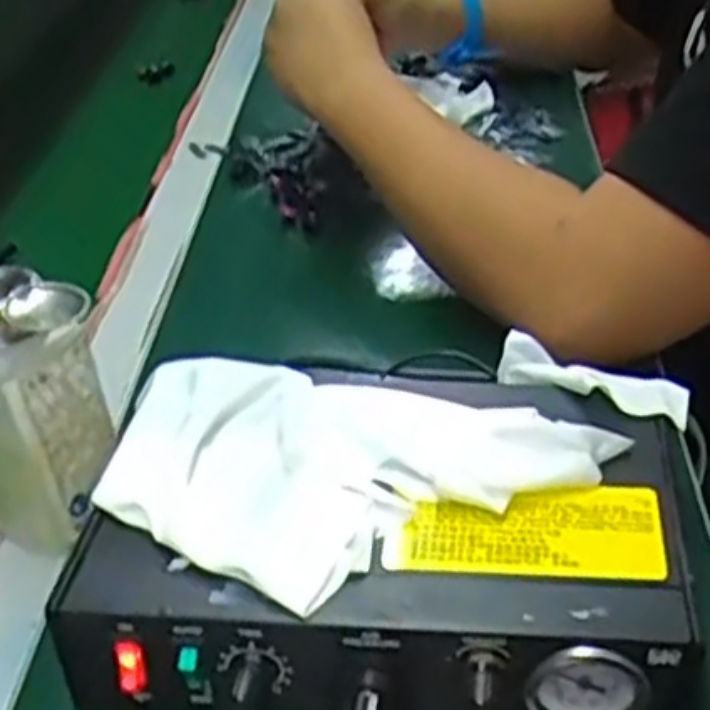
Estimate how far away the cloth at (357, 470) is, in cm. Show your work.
Edges: (137, 402), (600, 481)
Physical span: about 19.3 cm
Apparent span = sqrt((600 - 137)^2 + (481 - 402)^2) = 470 px
Focal length: about 1080 px
Distance from the camera = focal length * physical span / apparent span = 1080 * 19.3 / 470 = 44.3 cm
